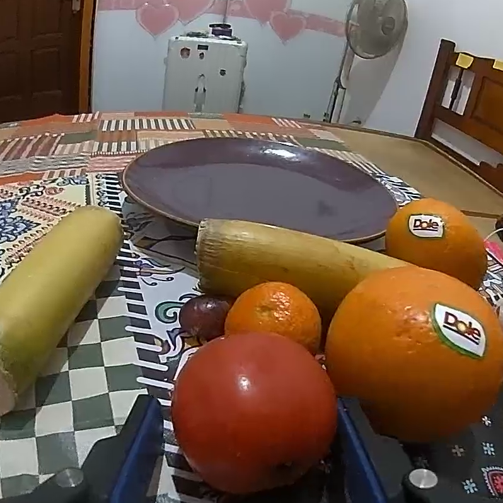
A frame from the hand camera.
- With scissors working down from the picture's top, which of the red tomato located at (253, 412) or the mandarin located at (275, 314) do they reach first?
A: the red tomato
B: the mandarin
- B: the mandarin
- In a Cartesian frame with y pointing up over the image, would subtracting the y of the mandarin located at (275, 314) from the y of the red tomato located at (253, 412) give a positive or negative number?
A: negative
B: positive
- A: negative
